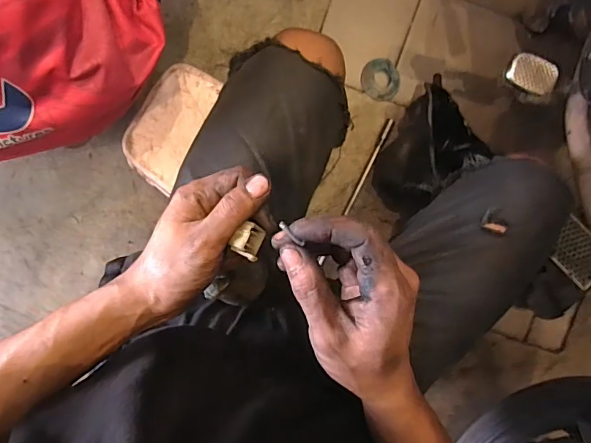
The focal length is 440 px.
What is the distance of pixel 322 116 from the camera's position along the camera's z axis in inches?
20.64

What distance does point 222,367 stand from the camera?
0.35 metres

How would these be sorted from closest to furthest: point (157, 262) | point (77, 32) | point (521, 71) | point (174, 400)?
1. point (174, 400)
2. point (157, 262)
3. point (77, 32)
4. point (521, 71)

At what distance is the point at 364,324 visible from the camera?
0.880 ft

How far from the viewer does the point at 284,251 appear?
0.899ft

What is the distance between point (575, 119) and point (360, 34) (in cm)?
37.3

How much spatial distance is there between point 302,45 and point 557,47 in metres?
0.57

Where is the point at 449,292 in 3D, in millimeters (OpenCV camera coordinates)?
(164, 79, 500)

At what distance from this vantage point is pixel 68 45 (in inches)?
15.67

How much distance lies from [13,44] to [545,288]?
0.87 metres

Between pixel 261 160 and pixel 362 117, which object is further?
pixel 362 117

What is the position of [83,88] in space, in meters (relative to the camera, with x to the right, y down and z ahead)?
(-0.218, -0.135, 0.433)

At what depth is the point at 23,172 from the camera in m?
0.73

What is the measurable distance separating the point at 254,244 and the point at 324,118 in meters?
0.28

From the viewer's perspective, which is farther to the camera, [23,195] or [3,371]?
[23,195]

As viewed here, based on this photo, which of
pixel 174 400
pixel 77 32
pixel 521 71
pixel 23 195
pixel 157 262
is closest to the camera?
pixel 174 400

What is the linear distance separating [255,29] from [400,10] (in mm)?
260

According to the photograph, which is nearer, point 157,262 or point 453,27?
point 157,262

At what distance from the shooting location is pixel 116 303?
29.4 cm

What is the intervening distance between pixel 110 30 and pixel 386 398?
417 mm

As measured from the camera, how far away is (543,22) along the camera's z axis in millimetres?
817

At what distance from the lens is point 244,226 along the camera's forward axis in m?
0.28

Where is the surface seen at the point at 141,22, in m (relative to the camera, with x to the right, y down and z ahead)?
(-0.165, -0.210, 0.460)
